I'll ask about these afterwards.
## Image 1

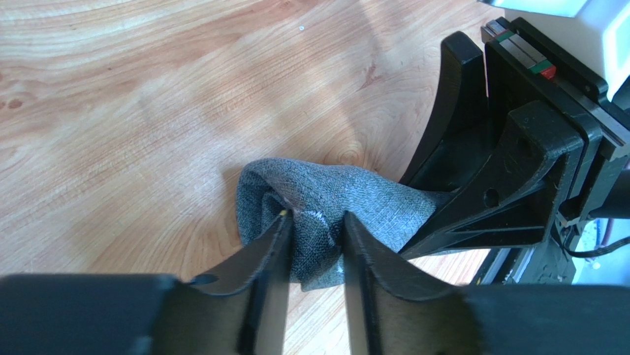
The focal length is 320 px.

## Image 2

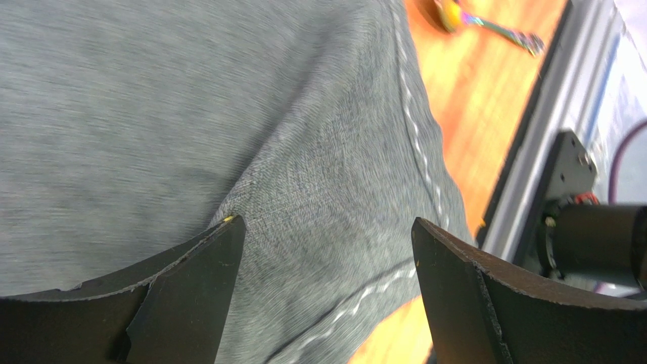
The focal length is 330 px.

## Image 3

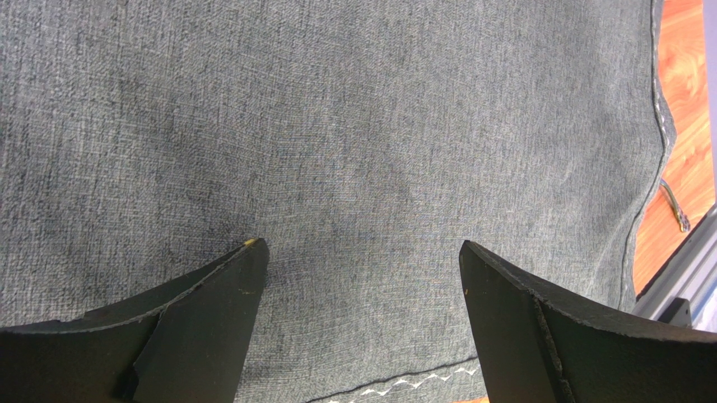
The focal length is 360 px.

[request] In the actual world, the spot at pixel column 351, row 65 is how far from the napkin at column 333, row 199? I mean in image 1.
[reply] 11.5 centimeters
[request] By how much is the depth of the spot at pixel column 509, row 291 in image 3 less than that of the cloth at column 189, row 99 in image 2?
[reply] 4.6 centimeters
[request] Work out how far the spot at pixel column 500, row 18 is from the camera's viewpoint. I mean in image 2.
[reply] 26.8 centimeters
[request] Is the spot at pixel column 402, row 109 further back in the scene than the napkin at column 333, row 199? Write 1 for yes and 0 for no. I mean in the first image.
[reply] 1
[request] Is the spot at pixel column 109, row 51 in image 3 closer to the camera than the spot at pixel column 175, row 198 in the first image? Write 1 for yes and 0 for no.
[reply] 1
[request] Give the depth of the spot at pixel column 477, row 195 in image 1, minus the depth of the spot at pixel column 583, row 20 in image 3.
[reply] -12.6 centimeters
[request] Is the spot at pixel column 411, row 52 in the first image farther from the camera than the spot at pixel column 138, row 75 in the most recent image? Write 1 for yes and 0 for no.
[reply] 1
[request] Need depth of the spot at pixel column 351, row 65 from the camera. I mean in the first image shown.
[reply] 21.7 centimeters
